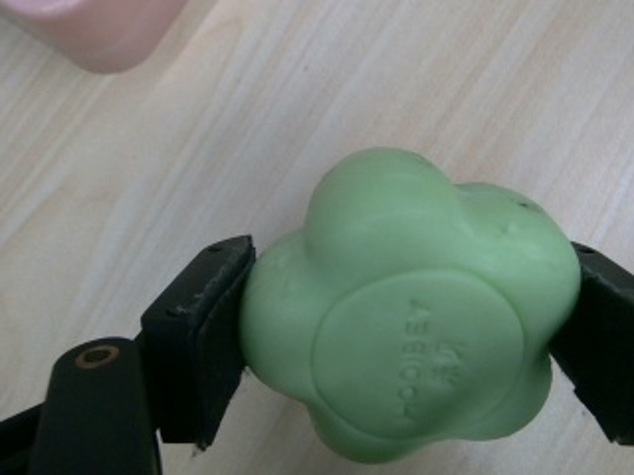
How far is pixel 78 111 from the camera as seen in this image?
0.167 meters

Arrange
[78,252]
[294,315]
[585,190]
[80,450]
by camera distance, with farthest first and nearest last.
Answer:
[78,252] > [585,190] > [294,315] > [80,450]

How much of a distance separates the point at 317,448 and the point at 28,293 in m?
0.117

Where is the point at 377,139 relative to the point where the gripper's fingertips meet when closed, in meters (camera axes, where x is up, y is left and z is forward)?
(0.042, -0.001, 0.041)

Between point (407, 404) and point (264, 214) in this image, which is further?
point (264, 214)

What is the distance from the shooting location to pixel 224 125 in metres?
0.160

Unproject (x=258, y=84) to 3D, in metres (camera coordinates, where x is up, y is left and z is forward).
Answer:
(0.057, 0.021, 0.160)

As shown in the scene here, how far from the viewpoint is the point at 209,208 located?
158 mm

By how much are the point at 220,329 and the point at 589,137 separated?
0.463 feet

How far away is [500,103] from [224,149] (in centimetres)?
10.1

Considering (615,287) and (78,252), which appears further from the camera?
(78,252)

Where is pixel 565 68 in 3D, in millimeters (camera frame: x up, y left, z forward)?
(61, -90, 147)

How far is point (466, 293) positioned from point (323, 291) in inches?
0.91

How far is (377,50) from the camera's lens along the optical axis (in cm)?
15.6

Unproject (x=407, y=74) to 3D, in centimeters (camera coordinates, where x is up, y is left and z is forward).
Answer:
(6.0, -3.3, 15.3)

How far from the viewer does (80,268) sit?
0.529ft

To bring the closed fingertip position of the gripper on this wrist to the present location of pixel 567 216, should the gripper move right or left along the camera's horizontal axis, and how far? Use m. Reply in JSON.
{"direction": "right", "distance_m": 0.067}

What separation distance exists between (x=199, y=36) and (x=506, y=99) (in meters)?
0.116

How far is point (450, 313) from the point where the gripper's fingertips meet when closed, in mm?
43

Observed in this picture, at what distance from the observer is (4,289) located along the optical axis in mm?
164

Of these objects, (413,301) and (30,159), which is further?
(30,159)

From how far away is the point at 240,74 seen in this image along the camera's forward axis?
0.161 m

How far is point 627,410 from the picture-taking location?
67 mm

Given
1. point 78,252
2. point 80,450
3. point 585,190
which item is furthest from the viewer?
point 78,252

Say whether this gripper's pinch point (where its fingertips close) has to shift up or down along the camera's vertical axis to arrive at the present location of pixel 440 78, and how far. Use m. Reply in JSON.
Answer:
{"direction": "up", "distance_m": 0.064}

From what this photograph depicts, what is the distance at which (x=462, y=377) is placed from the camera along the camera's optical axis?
73 mm

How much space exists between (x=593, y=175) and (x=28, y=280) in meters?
0.205
